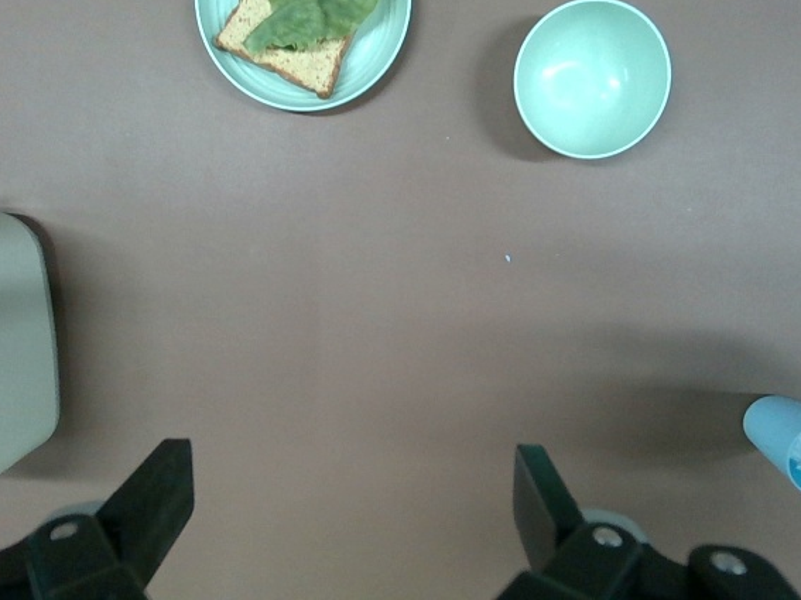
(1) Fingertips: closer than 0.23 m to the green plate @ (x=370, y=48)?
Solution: Nope
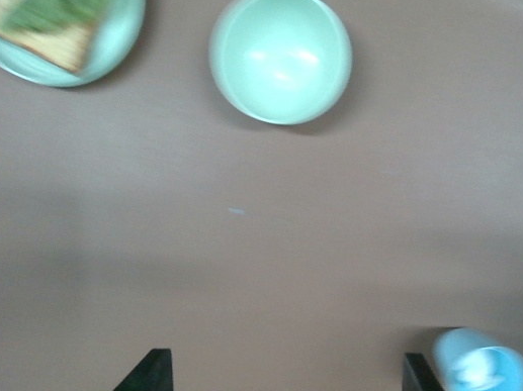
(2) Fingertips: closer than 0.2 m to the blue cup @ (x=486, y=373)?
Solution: Nope
